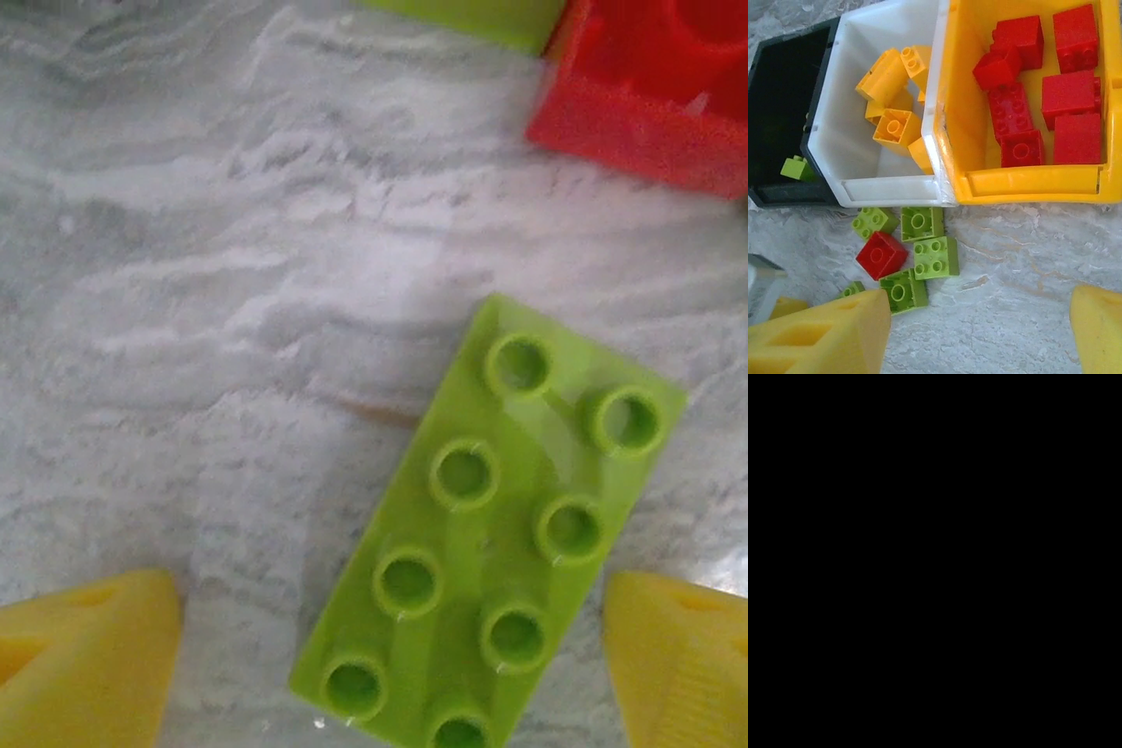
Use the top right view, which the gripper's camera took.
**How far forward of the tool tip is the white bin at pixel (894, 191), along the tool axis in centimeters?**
The white bin at pixel (894, 191) lies ahead of the gripper tips, along the gripper axis, by 16.3 cm.

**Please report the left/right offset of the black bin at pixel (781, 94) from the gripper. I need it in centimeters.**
To be in line with the black bin at pixel (781, 94), the fingertips should slide 22.6 cm left.

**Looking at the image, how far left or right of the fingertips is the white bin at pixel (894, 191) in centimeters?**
Measured left/right from the fingertips, the white bin at pixel (894, 191) sits 7.0 cm left.

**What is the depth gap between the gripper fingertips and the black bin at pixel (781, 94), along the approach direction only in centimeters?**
The axial distance from the jaws to the black bin at pixel (781, 94) is 29.3 cm.

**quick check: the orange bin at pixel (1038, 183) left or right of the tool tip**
For alignment with the orange bin at pixel (1038, 183), the direction of travel is right.

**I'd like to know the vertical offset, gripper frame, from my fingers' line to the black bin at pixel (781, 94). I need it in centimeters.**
In the eye-in-hand camera, the up/down gap between the gripper's aim and the black bin at pixel (781, 94) is 2.0 cm up.

